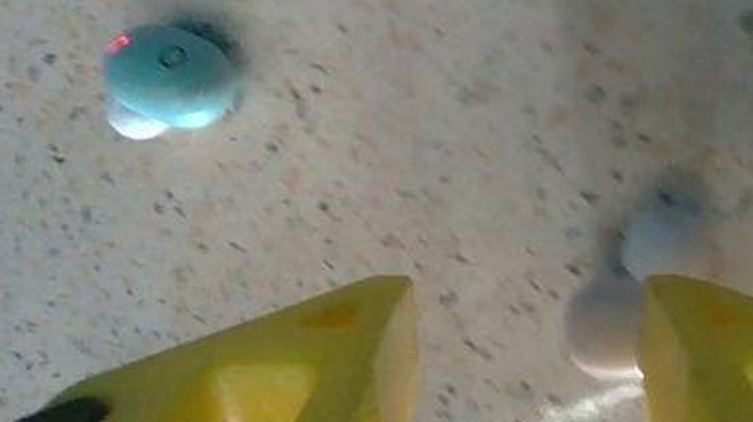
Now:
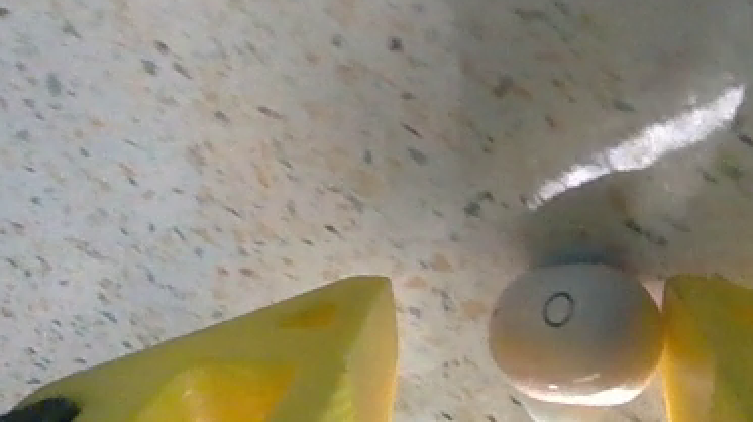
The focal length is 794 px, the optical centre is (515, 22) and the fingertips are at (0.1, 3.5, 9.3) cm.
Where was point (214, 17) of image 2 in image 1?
[208, 177]
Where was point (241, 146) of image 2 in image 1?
[213, 269]
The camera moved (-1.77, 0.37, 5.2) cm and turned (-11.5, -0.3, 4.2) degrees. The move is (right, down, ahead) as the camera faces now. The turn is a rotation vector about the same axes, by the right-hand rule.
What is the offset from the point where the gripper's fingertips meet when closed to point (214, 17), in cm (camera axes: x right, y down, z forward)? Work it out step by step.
In image 1: (208, 177)
Lens distortion: small, but the point shifts too little to triangulate reliably
Depth by eye ≈ 9.7 cm
Right of the camera = (x − centre x) × depth ÷ focal length = (214 − 515) × 9.7 ÷ 794 = -3.7 cm
Down from the camera = (y − centre y) × depth ÷ focal length = (17 − 22) × 9.7 ÷ 794 = -0.1 cm
Offset = (right, down, depth) − fingertips = (-3.7, -0.1, 9.7) − (0.1, 3.5, 9.3) = (-3.8, -3.6, 0.4) cm
Between the fingers? no
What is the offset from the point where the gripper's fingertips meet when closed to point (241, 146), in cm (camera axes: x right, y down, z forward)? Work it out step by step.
In image 1: (213, 269)
Lens distortion: small, but the point shifts too little to triangulate reliably
Depth by eye ≈ 10.8 cm
Right of the camera = (x − centre x) × depth ÷ focal length = (241 − 515) × 10.8 ÷ 794 = -3.7 cm
Down from the camera = (y − centre y) × depth ÷ focal length = (146 − 22) × 10.8 ÷ 794 = 1.7 cm
Offset = (right, down, depth) − fingertips = (-3.7, 1.7, 10.8) − (0.1, 3.5, 9.3) = (-3.8, -1.8, 1.5) cm
Between the fingers? no
